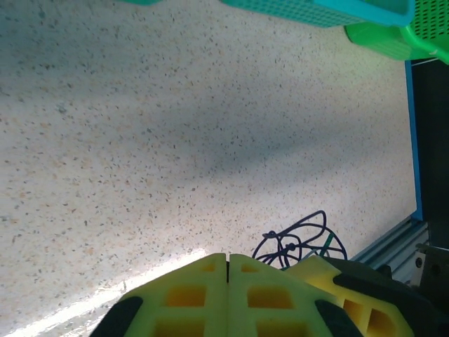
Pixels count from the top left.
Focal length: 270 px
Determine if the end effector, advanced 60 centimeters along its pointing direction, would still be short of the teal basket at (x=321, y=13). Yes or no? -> no
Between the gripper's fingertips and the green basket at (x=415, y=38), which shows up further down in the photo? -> the gripper's fingertips
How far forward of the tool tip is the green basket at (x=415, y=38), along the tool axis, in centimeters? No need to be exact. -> 34 centimeters
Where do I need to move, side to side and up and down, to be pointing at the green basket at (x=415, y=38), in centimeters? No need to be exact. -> right by 25 centimeters, up by 6 centimeters
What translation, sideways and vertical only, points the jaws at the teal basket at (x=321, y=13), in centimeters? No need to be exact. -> right by 11 centimeters, up by 9 centimeters
